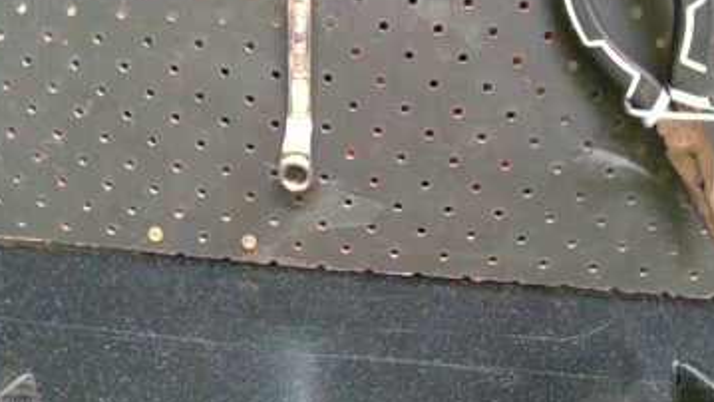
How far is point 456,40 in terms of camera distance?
30.7cm

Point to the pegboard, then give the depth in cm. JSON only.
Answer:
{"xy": [16, 46], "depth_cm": 32.3}

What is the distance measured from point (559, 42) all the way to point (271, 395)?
209mm

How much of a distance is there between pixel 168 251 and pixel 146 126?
7.3cm

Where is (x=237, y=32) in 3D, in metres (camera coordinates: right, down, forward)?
(-0.059, -0.083, 0.312)

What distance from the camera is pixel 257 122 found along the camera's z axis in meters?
0.329

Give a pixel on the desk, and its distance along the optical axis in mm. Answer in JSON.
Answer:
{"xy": [313, 387], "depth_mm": 291}

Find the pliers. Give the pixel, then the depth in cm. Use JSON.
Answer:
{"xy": [691, 156], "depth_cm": 30.6}

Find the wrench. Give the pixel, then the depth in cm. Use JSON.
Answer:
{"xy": [297, 8], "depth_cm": 29.8}

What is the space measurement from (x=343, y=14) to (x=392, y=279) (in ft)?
0.467

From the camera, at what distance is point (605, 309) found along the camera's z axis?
13.39 inches

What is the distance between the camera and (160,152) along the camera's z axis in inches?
13.32

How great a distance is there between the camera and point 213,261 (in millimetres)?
360

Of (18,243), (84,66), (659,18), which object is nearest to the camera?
(659,18)

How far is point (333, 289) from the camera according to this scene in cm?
34.5

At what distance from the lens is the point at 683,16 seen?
0.915ft

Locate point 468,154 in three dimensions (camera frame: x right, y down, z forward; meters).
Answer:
(0.056, -0.024, 0.327)

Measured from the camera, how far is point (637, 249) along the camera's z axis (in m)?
0.339

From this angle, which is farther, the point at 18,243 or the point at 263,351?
the point at 18,243

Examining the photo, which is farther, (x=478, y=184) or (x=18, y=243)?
(x=18, y=243)

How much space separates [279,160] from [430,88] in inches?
3.38
